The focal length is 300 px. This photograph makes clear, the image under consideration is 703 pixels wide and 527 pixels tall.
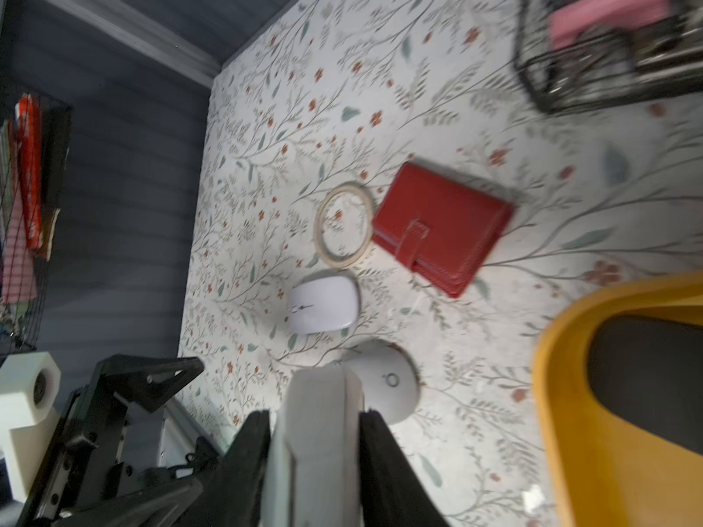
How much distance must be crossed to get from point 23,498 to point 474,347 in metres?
0.321

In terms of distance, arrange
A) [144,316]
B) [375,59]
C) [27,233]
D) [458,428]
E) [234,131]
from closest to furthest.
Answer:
1. [458,428]
2. [375,59]
3. [27,233]
4. [234,131]
5. [144,316]

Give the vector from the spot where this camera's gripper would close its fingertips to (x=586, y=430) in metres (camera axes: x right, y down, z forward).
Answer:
(0.146, 0.041, 0.096)

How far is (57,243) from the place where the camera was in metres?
0.488

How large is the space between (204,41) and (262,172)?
15.13 inches

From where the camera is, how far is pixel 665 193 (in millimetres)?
195

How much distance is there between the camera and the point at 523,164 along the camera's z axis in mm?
241

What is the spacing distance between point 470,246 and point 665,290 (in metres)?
0.107

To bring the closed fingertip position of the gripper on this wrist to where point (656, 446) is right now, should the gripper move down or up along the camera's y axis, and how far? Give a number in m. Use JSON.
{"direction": "down", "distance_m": 0.043}

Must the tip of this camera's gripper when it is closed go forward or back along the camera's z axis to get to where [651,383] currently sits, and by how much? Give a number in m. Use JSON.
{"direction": "forward", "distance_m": 0.078}

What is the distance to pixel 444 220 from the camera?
0.833ft

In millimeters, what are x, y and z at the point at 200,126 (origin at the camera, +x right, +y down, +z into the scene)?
(-371, -313, 677)

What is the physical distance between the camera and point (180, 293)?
0.658 m

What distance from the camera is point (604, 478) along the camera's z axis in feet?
0.621

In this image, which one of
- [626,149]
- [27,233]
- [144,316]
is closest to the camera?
[626,149]

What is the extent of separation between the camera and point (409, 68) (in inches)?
12.32

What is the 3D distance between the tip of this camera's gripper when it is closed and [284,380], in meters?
0.325

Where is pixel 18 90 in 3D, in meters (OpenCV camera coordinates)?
(-0.564, -0.274, 0.428)

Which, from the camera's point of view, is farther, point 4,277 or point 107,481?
point 4,277

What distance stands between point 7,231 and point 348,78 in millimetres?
495

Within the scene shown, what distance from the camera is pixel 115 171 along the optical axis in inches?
21.71

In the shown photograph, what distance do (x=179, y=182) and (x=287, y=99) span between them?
0.365 meters

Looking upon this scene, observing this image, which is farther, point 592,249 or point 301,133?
point 301,133

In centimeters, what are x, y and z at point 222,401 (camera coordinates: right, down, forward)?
(-22.4, 22.2, 49.1)

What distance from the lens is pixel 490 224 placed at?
23.3 cm

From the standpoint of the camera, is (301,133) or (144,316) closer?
(301,133)

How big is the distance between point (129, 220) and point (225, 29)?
422mm
